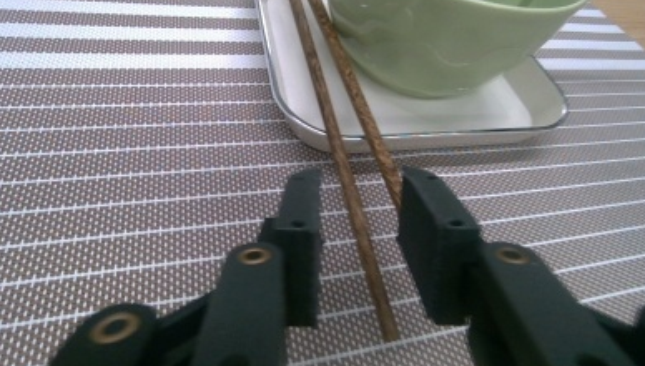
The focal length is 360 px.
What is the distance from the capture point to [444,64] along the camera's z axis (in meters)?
0.153

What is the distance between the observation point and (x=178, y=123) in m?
0.156

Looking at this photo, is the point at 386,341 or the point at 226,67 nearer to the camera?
the point at 386,341

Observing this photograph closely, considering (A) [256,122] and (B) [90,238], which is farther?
(A) [256,122]

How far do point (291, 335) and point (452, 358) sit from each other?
5.4 centimetres

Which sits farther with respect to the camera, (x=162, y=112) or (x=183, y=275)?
(x=162, y=112)

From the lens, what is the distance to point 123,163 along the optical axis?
0.462 feet

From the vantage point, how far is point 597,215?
16.8 centimetres

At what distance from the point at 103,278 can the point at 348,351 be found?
82 millimetres

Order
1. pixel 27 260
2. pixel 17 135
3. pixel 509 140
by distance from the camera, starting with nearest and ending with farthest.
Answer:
pixel 27 260, pixel 17 135, pixel 509 140

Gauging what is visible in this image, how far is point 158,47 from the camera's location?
18.2 cm

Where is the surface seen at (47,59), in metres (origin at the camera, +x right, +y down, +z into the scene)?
(-0.127, -0.057, 0.166)

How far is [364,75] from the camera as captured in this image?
191 mm

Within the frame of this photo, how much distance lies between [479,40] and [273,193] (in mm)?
99

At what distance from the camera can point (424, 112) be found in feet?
0.602

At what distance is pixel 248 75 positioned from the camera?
0.181 metres

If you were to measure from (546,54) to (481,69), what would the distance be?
0.424 ft

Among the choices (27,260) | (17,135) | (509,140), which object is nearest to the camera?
(27,260)

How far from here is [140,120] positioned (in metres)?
0.154

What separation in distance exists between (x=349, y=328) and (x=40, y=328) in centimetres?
9.3

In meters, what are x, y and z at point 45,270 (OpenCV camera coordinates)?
(-0.088, 0.028, 0.115)

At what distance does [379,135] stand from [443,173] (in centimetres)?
4.6

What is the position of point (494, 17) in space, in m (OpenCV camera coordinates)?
(0.061, -0.058, 0.125)
